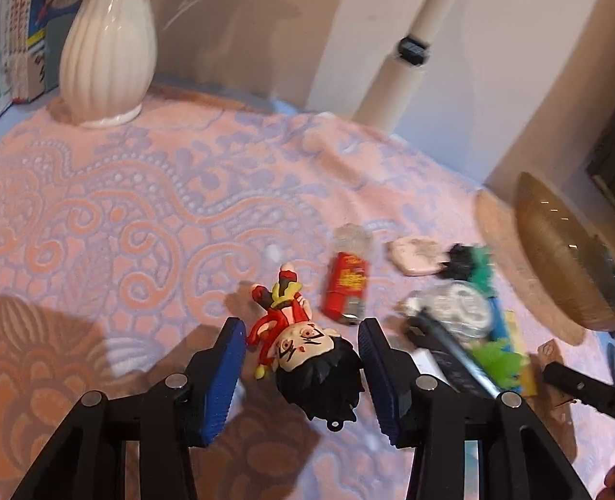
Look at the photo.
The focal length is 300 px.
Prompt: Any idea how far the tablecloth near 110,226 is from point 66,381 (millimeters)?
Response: 90mm

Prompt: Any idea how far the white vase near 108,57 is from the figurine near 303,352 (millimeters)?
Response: 237mm

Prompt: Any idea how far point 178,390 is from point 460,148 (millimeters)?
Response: 470mm

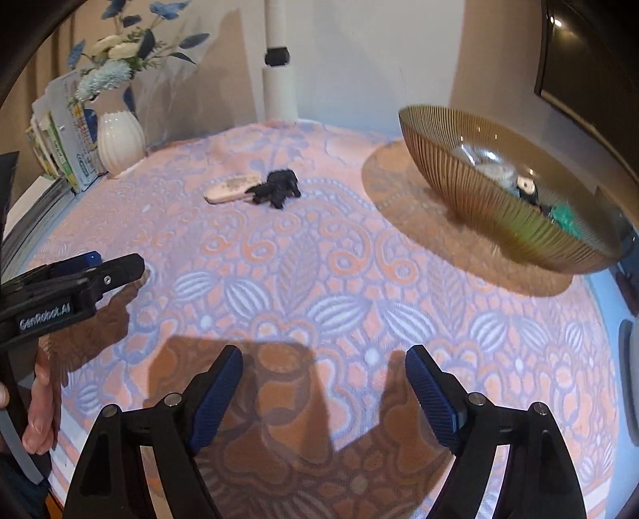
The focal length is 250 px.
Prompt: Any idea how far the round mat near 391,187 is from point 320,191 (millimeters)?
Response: 70mm

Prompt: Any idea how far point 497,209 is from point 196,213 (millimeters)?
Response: 235mm

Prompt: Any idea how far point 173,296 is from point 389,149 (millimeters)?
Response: 281mm

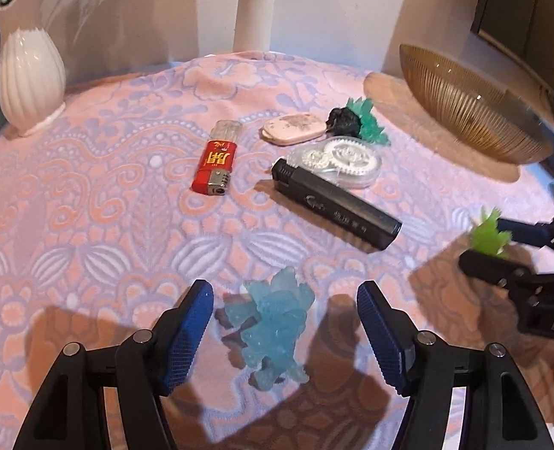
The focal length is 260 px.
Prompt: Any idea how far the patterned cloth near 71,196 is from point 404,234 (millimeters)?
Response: 229mm

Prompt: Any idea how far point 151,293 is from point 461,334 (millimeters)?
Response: 170mm

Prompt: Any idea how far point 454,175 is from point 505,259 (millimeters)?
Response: 126mm

